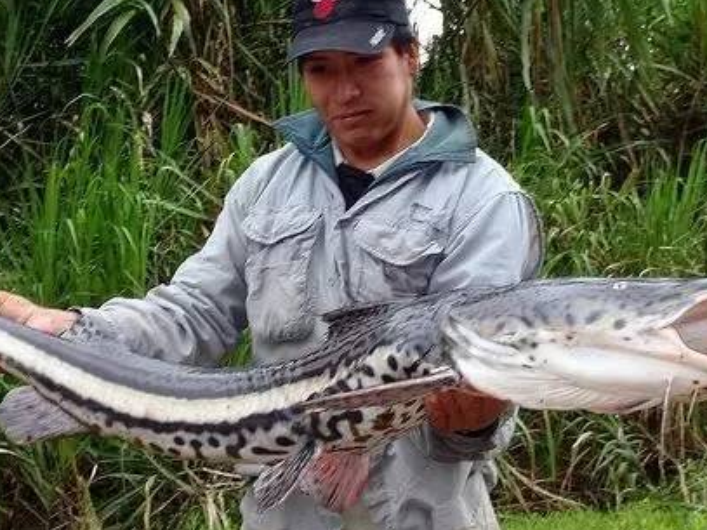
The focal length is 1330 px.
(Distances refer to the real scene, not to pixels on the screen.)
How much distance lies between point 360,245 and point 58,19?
504 cm

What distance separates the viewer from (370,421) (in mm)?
2273

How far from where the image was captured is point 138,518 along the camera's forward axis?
566cm

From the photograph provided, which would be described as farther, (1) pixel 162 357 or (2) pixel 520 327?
(1) pixel 162 357

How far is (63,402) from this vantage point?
2.69 metres

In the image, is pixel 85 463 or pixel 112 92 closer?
pixel 85 463

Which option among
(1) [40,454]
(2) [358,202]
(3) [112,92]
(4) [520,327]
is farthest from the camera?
(3) [112,92]

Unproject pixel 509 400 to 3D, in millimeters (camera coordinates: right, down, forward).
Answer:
(250, 217, 2124)

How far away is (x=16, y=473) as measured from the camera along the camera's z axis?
18.6 ft

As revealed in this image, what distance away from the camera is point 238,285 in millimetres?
2827

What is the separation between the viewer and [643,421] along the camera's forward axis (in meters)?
6.35

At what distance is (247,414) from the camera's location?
2.49 meters

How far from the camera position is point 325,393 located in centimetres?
238

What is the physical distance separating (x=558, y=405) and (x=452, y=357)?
21 centimetres

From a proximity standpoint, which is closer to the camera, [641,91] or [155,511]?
[155,511]

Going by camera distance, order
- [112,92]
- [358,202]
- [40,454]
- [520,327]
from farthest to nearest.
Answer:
[112,92] > [40,454] > [358,202] > [520,327]

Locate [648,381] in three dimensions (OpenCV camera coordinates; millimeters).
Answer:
(430, 170, 1938)

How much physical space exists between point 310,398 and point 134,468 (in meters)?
3.48

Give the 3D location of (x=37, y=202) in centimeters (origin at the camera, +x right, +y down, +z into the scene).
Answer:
(-147, -29, 614)

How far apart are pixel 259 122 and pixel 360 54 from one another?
4449mm

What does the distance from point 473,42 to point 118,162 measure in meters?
2.34

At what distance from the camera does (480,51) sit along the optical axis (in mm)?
7639

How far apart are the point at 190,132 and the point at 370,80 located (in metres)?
4.58
